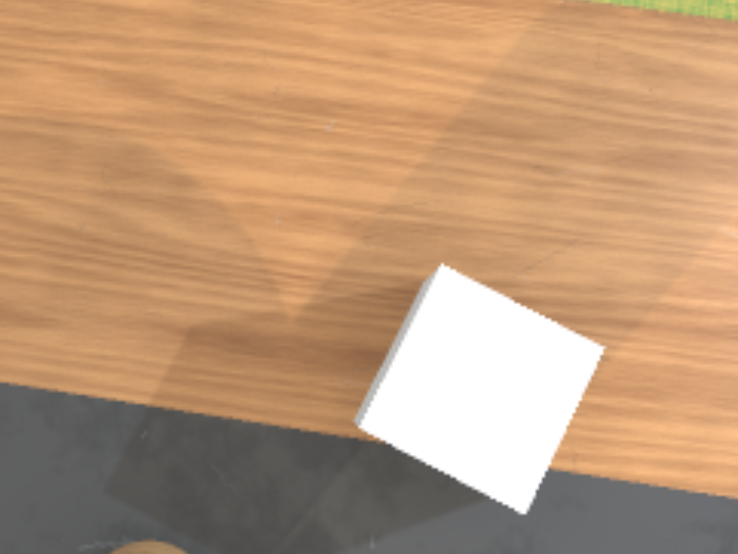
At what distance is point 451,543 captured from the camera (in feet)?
1.133

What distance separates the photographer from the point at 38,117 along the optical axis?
0.352m

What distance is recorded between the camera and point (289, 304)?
0.350 m

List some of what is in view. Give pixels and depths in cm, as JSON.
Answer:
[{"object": "block", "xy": [479, 387], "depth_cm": 30.0}]

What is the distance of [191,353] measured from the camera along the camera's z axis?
1.139ft

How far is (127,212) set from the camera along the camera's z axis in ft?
1.150

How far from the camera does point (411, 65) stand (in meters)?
0.360

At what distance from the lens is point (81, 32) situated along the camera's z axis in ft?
1.166

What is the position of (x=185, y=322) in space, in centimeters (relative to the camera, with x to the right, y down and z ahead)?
(-5.9, 1.4, 34.8)

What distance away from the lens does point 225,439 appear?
0.345m

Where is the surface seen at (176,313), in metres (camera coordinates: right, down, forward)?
(-0.062, 0.012, 0.348)
